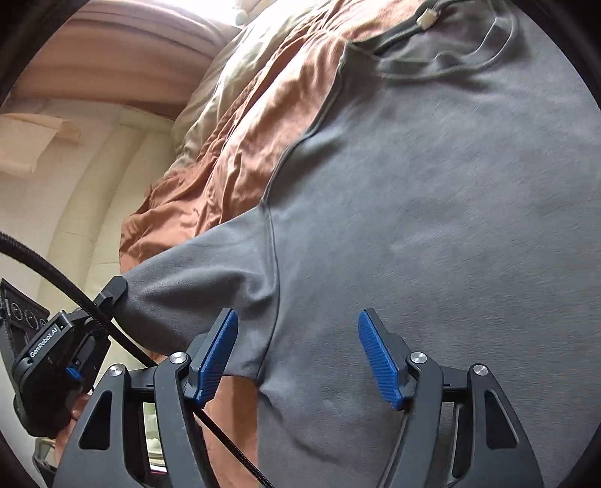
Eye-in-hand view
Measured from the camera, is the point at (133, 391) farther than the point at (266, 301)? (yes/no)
No.

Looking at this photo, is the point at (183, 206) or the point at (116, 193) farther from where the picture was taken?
The point at (116, 193).

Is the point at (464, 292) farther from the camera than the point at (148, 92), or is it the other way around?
The point at (148, 92).

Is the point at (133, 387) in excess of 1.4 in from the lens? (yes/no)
Yes.

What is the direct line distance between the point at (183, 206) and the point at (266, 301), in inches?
17.5 in.

